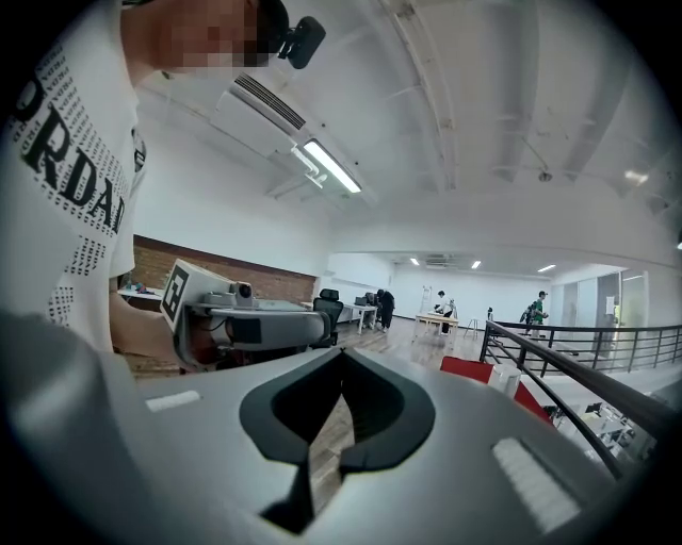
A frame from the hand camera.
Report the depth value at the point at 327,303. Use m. About 2.70 m
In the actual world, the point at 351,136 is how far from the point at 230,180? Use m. About 2.15 m
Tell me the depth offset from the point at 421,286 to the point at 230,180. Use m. About -4.27 m
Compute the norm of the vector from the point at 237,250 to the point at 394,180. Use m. About 3.32 m
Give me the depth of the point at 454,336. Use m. About 3.98 m
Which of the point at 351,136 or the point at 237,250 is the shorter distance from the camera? The point at 351,136
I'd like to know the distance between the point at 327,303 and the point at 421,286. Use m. About 5.24 m
